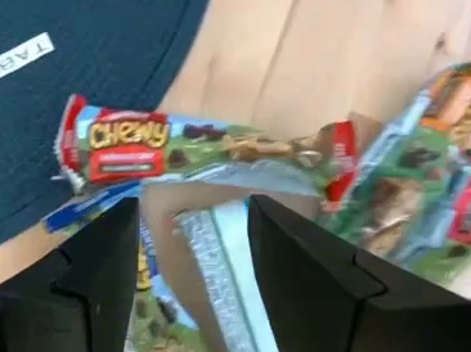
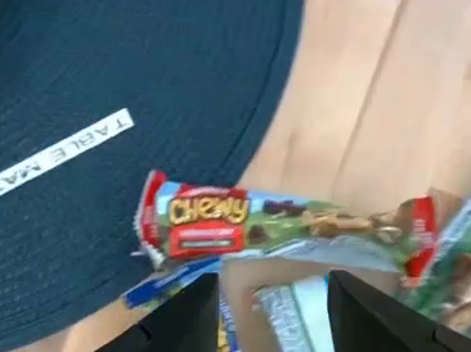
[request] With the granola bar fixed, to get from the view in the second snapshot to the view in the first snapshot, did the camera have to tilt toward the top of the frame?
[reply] no
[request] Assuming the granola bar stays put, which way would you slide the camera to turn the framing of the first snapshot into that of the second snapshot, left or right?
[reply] left
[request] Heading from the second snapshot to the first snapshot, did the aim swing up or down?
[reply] down
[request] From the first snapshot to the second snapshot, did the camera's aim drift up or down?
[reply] up
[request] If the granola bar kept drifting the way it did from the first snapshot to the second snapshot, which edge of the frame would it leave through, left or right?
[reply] right
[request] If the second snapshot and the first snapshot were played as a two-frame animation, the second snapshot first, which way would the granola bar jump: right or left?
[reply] left
